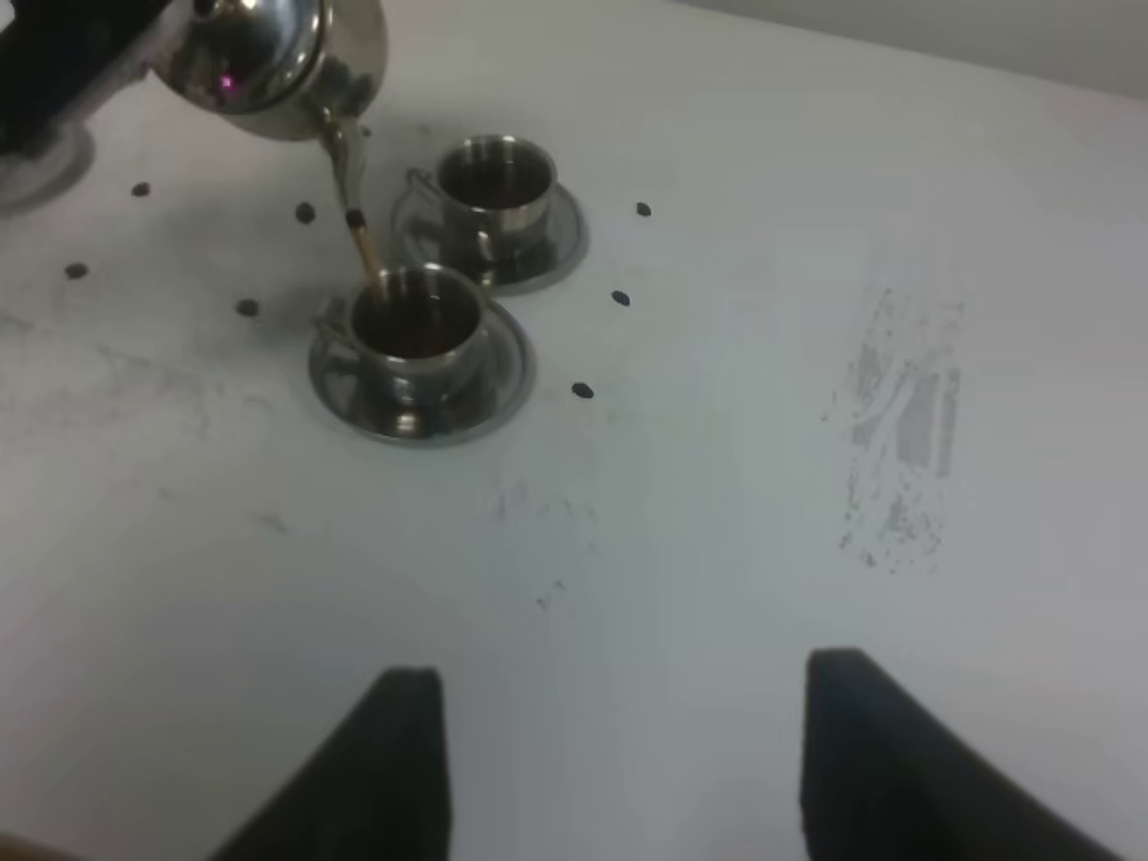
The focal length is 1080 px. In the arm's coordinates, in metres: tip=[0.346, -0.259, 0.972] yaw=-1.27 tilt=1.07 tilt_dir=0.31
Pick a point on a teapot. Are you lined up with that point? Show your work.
Teapot: at (289, 54)
Going straight down, the gripper lands: below the image
Gap right in the image ~ -0.099 m
Gap up in the image ~ 0.277 m
Image right, in the arm's axes = (cos(yaw), sin(yaw)) = (cos(-1.27), sin(-1.27)) = (0.296, -0.955)
Image up, in the arm's axes = (-sin(yaw), cos(yaw)) = (0.955, 0.296)
Move = gap right * image right + gap up * image up = -0.099 * (0.296, -0.955) + 0.277 * (0.955, 0.296) = (0.235, 0.177) m
Goal = tip + move = (0.346, -0.259) + (0.235, 0.177) = (0.581, -0.082) m
Length of the move = sqrt(0.235**2 + 0.177**2) = 0.294 m
Lined up (within 0.02 m)? 0.294 >= 0.02, so no
